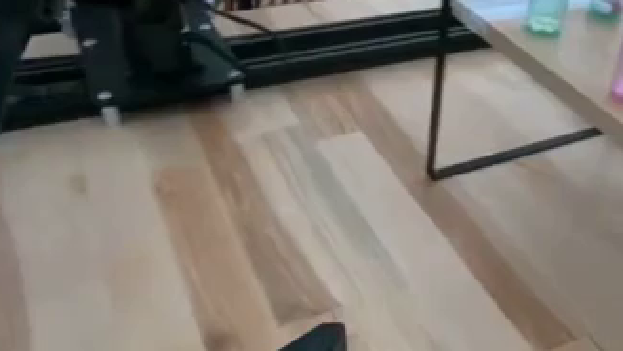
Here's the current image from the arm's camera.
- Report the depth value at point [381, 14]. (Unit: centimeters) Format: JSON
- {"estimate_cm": 73.8}
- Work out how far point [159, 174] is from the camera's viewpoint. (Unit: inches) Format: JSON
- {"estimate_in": 20.0}
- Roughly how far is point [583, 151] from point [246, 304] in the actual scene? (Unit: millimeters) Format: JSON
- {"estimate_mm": 319}
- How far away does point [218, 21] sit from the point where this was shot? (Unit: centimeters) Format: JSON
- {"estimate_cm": 73.2}
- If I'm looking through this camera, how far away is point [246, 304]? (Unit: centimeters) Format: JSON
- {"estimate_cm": 39.4}
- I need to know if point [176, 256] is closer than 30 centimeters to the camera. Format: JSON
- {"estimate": false}
